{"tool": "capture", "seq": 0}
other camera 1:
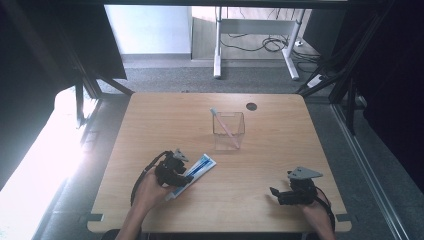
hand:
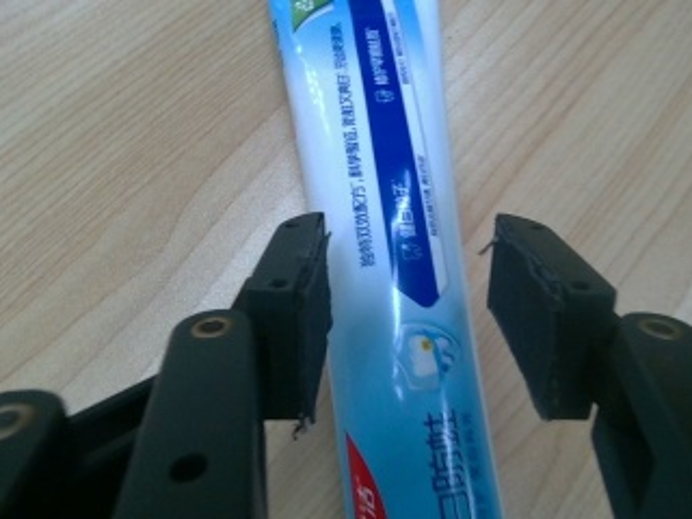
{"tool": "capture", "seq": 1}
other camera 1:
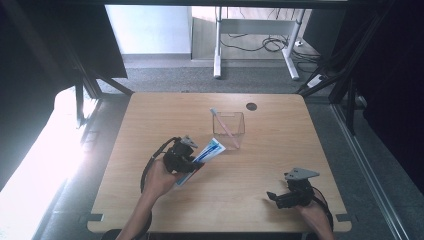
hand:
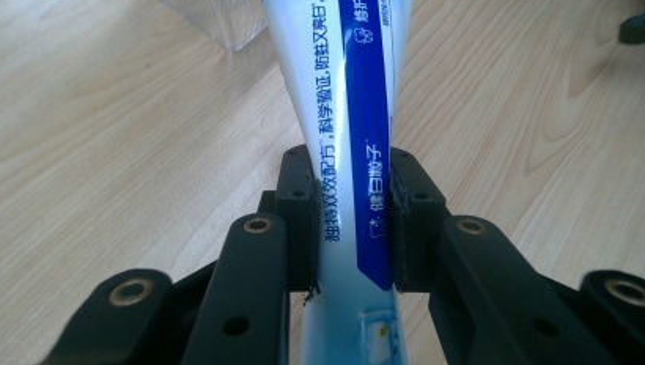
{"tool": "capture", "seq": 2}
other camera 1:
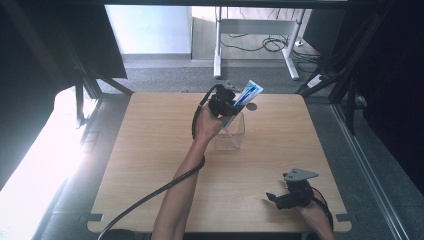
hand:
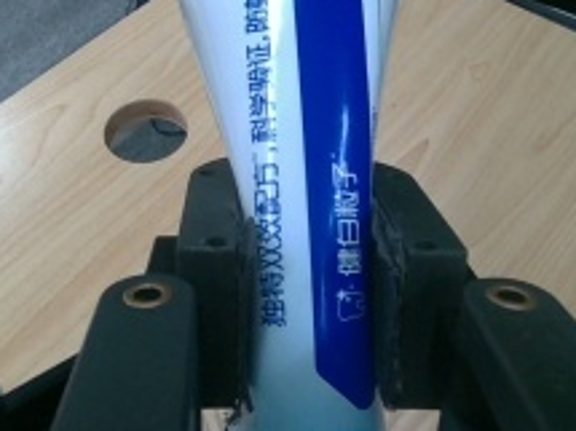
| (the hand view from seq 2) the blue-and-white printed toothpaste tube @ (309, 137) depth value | 0.091 m |
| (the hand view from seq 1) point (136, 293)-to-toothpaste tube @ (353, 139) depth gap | 0.031 m |
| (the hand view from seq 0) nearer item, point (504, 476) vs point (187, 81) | Point (504, 476) |
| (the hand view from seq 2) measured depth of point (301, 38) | 0.090 m |
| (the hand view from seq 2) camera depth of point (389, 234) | 0.089 m |
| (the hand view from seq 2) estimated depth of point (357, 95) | 0.092 m |
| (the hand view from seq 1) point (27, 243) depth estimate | 0.170 m |
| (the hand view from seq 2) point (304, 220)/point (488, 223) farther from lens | Point (488, 223) |
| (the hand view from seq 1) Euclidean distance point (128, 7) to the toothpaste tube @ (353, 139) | 0.205 m |
